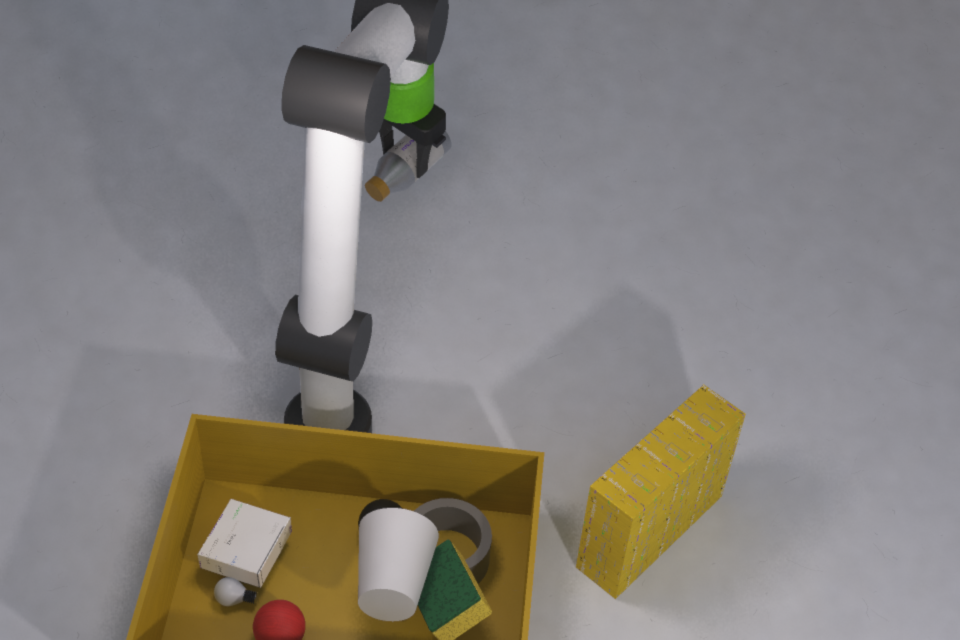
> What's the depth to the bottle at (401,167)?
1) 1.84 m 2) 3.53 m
1
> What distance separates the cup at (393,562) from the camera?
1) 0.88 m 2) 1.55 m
2
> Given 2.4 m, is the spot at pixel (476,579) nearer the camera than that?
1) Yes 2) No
1
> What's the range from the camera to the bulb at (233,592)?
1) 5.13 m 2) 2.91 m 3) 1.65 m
3
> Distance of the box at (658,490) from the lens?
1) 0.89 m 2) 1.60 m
2
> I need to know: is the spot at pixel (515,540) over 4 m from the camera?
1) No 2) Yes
1
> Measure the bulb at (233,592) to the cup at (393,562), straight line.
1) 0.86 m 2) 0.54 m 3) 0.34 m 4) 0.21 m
4
